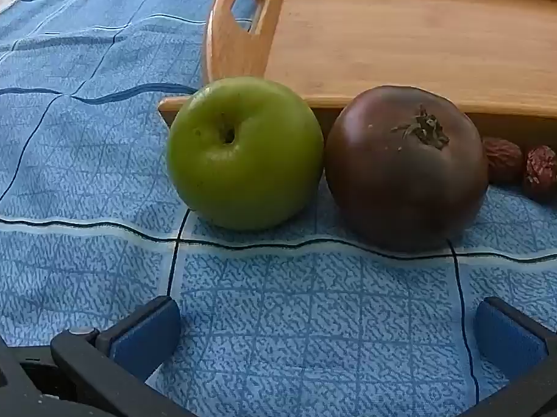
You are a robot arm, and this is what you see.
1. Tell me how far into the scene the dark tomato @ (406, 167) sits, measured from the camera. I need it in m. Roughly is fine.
Roughly 0.15 m
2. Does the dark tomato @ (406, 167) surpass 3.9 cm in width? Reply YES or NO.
YES
